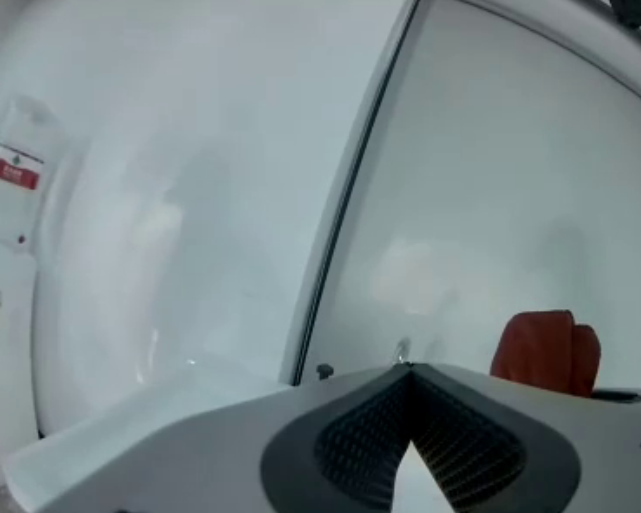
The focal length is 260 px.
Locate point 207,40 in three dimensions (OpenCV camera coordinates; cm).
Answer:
(-45.3, -73.5, 78.1)

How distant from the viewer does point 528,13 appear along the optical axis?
0.715 m

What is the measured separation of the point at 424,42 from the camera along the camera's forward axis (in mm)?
836

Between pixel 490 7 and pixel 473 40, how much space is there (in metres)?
0.324

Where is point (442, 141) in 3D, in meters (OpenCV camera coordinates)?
(0.405, -0.406, 0.788)

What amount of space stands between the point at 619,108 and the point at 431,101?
1.141 meters

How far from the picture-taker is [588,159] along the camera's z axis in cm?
68.0

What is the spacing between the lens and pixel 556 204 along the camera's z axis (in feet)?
2.290

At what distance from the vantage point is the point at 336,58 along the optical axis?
2.297 feet

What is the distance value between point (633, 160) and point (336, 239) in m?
1.500

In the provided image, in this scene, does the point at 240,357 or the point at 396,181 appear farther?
the point at 396,181

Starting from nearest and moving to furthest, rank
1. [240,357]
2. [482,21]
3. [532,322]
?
[532,322]
[240,357]
[482,21]

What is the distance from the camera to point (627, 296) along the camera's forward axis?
23.85 inches

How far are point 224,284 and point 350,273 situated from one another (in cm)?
35.0

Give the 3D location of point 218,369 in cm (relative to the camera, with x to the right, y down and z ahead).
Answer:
(-26.8, 28.1, 65.8)

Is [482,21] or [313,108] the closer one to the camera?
[313,108]

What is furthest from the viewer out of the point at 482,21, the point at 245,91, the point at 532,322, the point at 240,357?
the point at 482,21

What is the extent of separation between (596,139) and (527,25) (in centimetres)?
71.8

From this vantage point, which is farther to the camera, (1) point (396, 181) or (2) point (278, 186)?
(1) point (396, 181)

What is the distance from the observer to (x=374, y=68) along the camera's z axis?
0.677 metres

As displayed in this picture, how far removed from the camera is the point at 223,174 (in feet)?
2.333

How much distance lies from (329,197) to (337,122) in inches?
8.48

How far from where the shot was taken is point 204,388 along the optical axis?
0.617 meters
